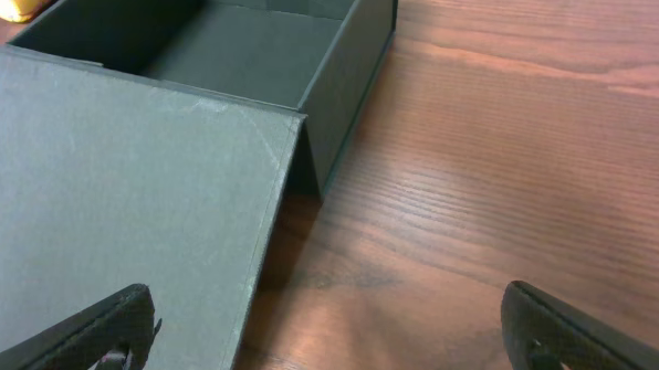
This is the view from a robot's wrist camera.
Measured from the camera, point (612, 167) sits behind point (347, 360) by 48 mm.
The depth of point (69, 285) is 154 mm.
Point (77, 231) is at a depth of 158 mm.
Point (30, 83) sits 176 mm from the camera.
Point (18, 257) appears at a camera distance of 159 mm.
